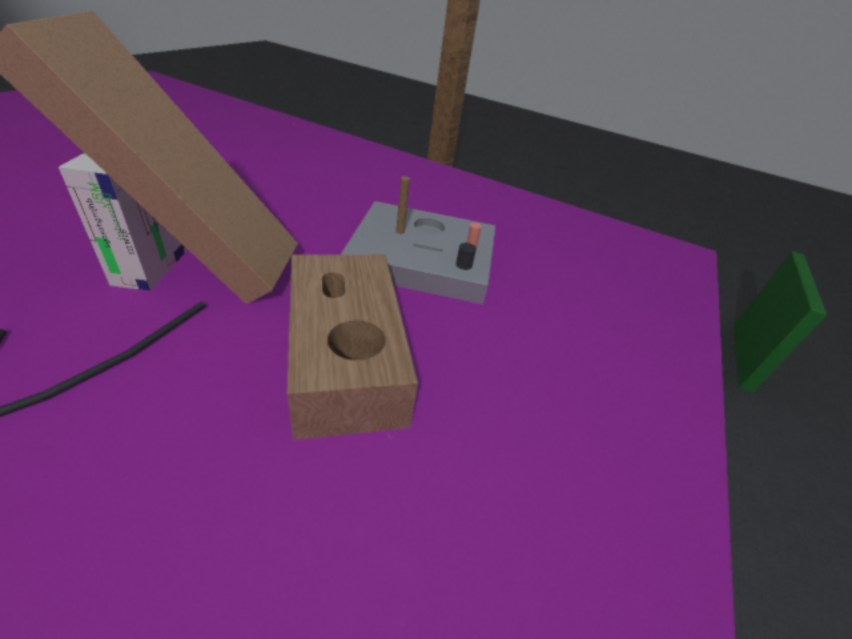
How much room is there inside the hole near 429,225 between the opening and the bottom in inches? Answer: 0.3 inches
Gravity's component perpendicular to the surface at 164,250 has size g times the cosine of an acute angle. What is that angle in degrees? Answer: 90°
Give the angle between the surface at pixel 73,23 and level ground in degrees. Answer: 52°
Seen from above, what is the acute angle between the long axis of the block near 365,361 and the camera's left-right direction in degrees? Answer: 78°
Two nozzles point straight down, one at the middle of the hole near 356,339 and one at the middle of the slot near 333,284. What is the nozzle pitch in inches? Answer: 2.4 inches
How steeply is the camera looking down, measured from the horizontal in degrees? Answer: 40°
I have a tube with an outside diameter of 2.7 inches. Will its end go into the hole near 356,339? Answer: no
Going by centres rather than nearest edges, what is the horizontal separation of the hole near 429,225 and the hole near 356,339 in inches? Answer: 8.2 inches
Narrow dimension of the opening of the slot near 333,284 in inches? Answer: 0.6 inches
